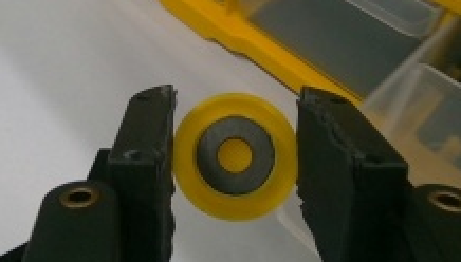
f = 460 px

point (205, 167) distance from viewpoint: 8.7 centimetres.
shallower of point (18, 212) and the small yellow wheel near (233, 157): The small yellow wheel near (233, 157).
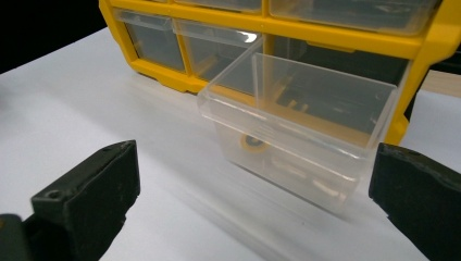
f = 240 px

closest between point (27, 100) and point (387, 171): Point (387, 171).
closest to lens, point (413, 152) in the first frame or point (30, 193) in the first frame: Point (413, 152) in the first frame.
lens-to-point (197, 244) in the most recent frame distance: 19.5 centimetres.
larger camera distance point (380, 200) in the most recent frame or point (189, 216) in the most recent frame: Point (189, 216) in the most recent frame.
